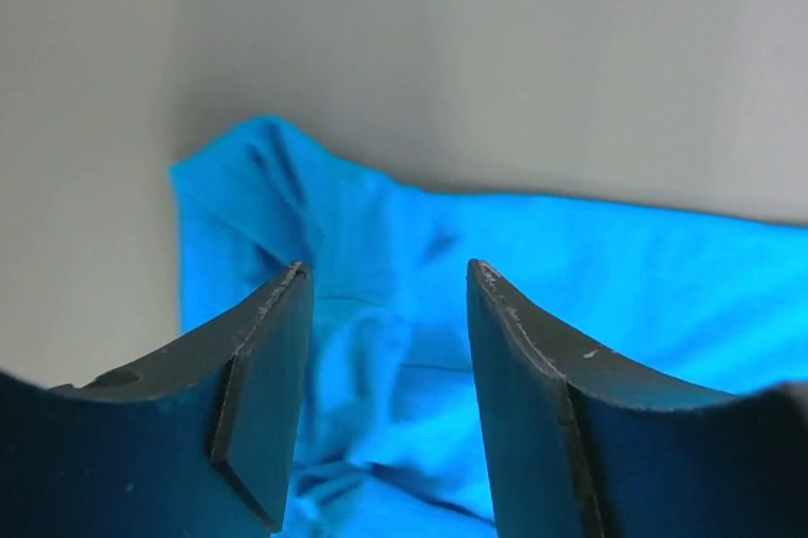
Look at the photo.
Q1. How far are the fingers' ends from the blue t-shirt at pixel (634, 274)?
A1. ~0.141m

